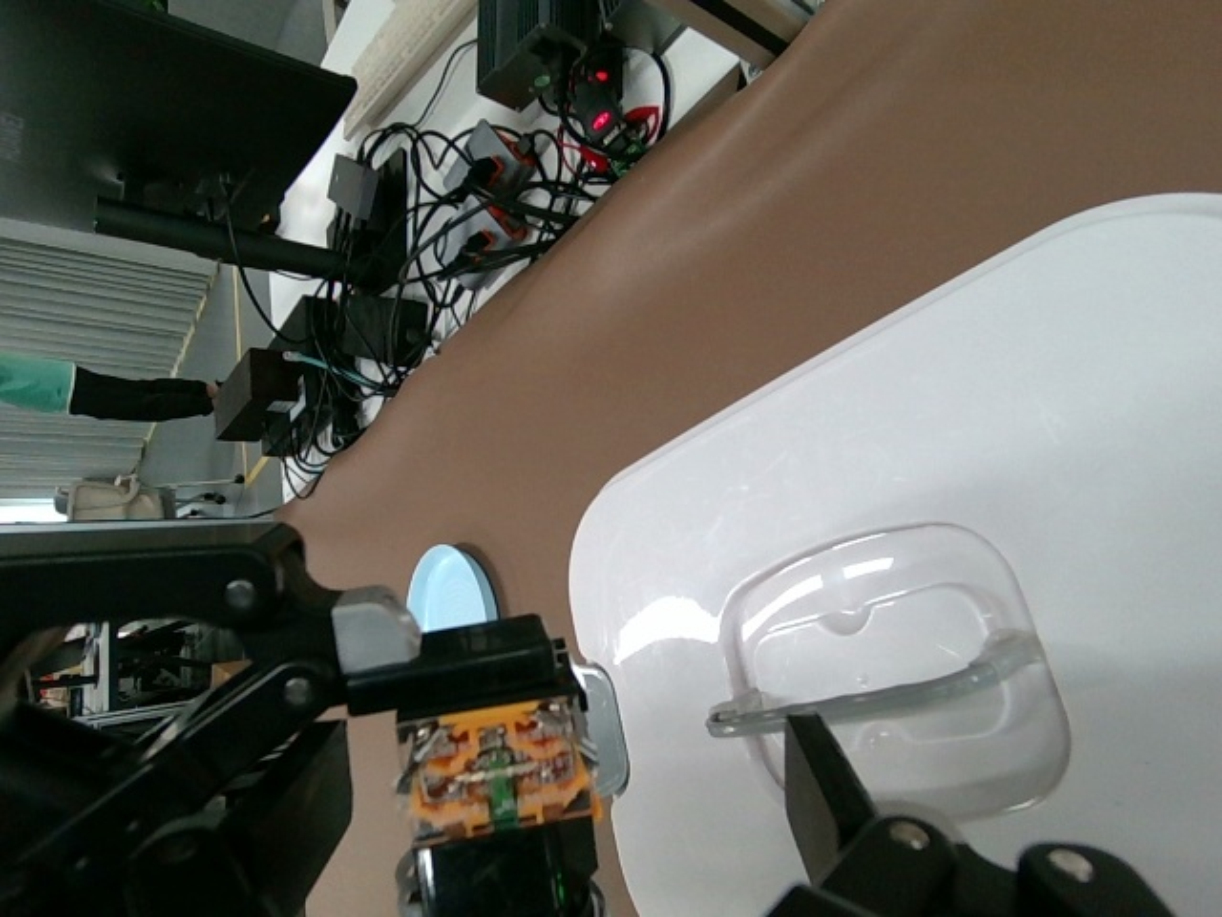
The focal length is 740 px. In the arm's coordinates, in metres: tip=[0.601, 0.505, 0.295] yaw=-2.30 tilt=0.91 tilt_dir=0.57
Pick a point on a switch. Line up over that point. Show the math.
Switch: pixel (493, 765)
Spot straight below the gripper: (566, 730)
Gap right in the image ≈ 0.039 m (measured parallel to the ground, though from here the point appears left of the landing spot)
Gap up in the image ≈ 0.009 m (measured parallel to the ground, though from here the point appears below the landing spot)
Image right, in the arm's axes = (cos(yaw), sin(yaw)) = (cos(-2.30), sin(-2.30)) = (-0.666, -0.746)
Image up, in the arm's axes = (-sin(yaw), cos(yaw)) = (0.746, -0.666)
Move = gap right * image right + gap up * image up = 0.039 * (-0.666, -0.746) + 0.009 * (0.746, -0.666) = (-0.019, -0.035) m
Goal = tip + move = (0.601, 0.505) + (-0.019, -0.035) = (0.582, 0.470) m
Distance to move = sqrt((-0.019)^2 + (-0.035)^2) = 0.040 m
Already lined up (within 0.02 m)? 0.040 >= 0.02, so no
